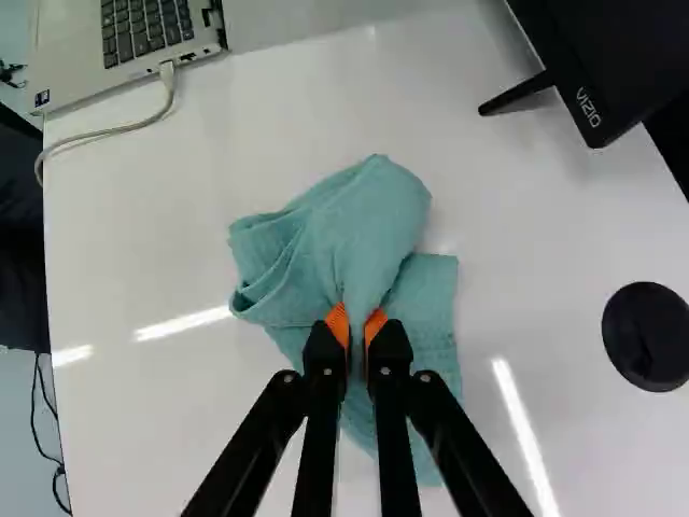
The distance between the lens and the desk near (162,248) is 23 cm.
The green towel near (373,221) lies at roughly 18 cm from the camera.
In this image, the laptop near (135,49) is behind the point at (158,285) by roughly 4 cm.
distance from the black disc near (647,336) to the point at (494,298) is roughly 13 cm
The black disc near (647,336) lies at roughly 21 cm from the camera.
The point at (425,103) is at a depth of 26 cm.
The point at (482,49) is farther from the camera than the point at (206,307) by 5 cm.
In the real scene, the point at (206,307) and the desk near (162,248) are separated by 7 cm, point to point.
